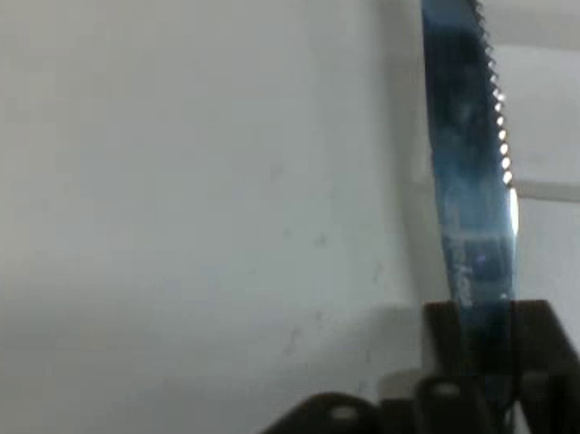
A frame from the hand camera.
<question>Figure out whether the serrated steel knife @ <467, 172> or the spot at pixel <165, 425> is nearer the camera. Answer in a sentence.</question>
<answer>The nearer one is the serrated steel knife @ <467, 172>.</answer>
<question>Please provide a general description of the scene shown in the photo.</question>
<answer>A knife with a shiny, bluish metal blade is held by the dark gripper at the bottom right. Behind it is a pale, whitish surface with a few faint marks and soft shadows. The image is somewhat blurry.</answer>
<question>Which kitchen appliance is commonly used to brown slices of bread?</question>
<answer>A toaster.</answer>
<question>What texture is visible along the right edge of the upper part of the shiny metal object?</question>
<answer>The edge has a row of small, jagged teeth.</answer>
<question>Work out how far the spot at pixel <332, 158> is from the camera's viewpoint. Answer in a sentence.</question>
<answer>It's about 23.0 cm away.</answer>
